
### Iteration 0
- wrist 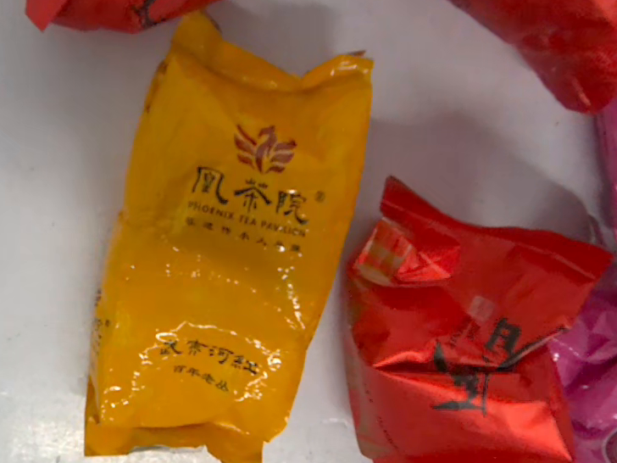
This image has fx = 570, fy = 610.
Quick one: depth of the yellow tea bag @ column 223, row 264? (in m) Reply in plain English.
It's roughly 0.137 m from the lens.

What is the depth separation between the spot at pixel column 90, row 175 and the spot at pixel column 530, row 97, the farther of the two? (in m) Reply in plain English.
The spot at pixel column 530, row 97 is farther by 0.051 m.


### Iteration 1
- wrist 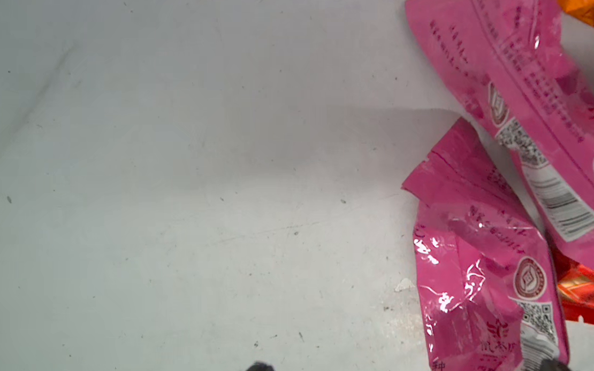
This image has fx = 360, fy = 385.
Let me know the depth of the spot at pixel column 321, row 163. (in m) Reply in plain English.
That's 0.164 m.

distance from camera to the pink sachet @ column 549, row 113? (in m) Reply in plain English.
Estimated at 0.092 m.

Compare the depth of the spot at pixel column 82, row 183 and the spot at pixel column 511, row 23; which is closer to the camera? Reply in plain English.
The closer one is the spot at pixel column 511, row 23.

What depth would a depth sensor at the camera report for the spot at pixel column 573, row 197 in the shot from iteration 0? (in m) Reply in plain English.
Maybe 0.213 m.


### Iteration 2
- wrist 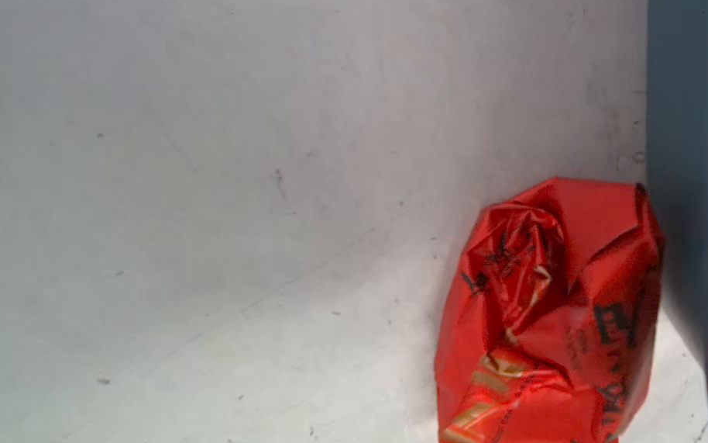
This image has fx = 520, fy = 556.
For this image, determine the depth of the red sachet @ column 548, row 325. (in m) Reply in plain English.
That's 0.101 m.

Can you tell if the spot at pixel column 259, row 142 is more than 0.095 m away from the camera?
yes

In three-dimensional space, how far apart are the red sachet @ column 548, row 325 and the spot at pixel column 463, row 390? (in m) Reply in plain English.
Best guess: 0.026 m.

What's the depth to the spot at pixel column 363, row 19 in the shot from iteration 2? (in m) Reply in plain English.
Depth: 0.122 m.

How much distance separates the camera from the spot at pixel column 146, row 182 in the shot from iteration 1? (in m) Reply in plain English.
0.192 m, roughly.

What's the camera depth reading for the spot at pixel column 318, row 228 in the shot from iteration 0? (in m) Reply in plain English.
The camera is 0.142 m from the spot at pixel column 318, row 228 in the shot from iteration 0.

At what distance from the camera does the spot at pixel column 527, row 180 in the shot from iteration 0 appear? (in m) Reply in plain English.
0.205 m, roughly.

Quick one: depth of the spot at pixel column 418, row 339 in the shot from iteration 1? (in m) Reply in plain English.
That's 0.168 m.

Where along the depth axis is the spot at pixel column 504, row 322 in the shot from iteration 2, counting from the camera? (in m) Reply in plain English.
The spot at pixel column 504, row 322 in the shot from iteration 2 sits about 0.108 m away.

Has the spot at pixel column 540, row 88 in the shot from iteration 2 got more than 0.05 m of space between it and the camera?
yes

